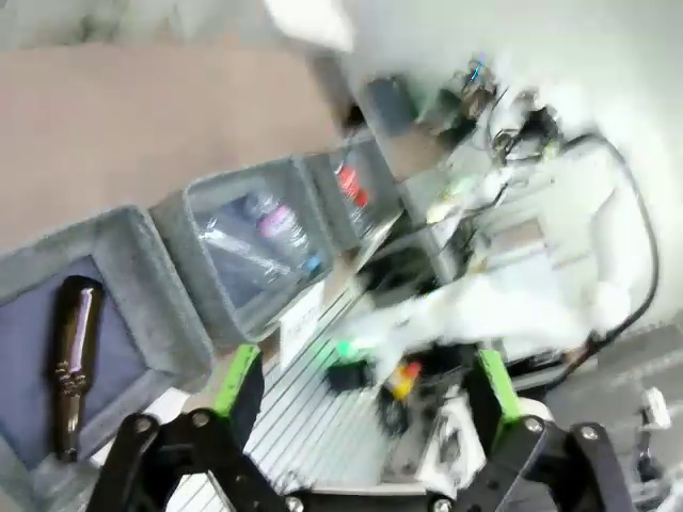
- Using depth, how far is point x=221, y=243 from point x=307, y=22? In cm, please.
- 99.2 centimeters
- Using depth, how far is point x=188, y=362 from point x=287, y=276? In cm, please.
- 28.9 centimeters
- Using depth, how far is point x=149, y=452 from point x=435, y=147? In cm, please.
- 301.5 centimeters
